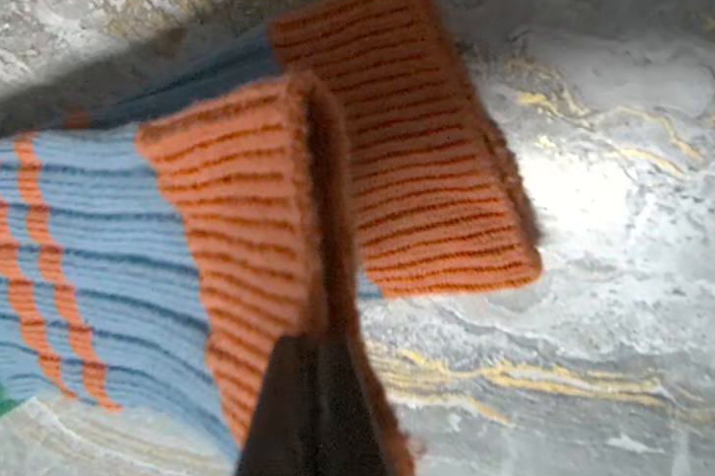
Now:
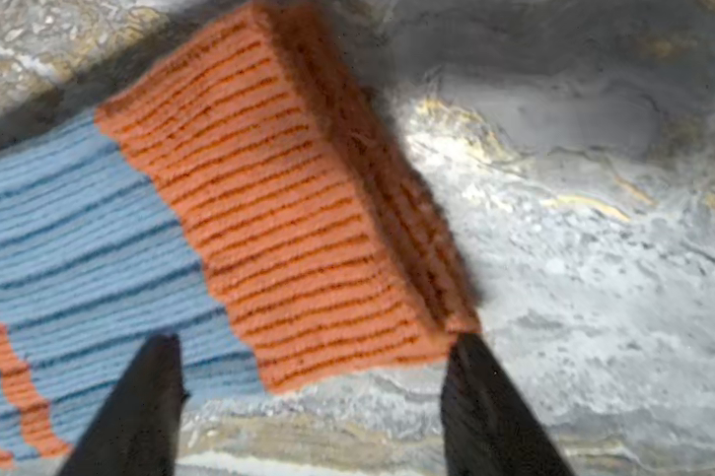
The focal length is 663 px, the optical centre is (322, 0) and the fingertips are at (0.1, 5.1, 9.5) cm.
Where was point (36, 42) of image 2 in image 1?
out of view
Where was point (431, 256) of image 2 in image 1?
[506, 197]
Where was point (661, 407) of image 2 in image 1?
[699, 350]
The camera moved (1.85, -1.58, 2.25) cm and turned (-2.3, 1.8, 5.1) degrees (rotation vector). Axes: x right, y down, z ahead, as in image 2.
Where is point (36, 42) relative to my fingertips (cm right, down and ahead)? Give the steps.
In image 1: out of view, so can't triangulate
Depth by eye ~ 15.1 cm
Right of the camera = (x - centre x) * depth / focal length = (36 - 322) * 15.1 / 663 = -6.5 cm
Down from the camera = (y - centre y) * depth / focal length = (42 - 0) * 15.1 / 663 = 1.0 cm
From the fingertips = (right, down, depth) - fingertips = (-6.5, 1.0, 15.1) - (0.1, 5.1, 9.5) = (-6.6, -4.1, 5.6) cm
Would closing now pinch that exact spot? no
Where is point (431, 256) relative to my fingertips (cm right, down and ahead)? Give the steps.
In image 1: (506, 197)
Lens distortion: small
Corrected for the turn = (506, 197) rotated by (2.3, -1.8, -5.1) degrees = (497, 151)
Parallax in y = 151 - 256 = -105 px
Pixels from centre = 151 - 0 = 151 px
Depth = (focal length * move down - pixels from centre * move ahead) / parallax = (663 * (-1.58) - 151 * 2.25) / (-105) = (-1047.54 - 339.75) / (-105) = -1387.29 / (-105) = 13.2 cm
Right of the camera ~ 2.2 cm
Down from the camera ~ 4.8 cm
From the fingertips = (right, down, depth) - fingertips = (2.2, 4.8, 13.2) - (0.1, 5.1, 9.5) = (2.1, -0.3, 3.7) cm
Would closing now pinch that exact spot? no
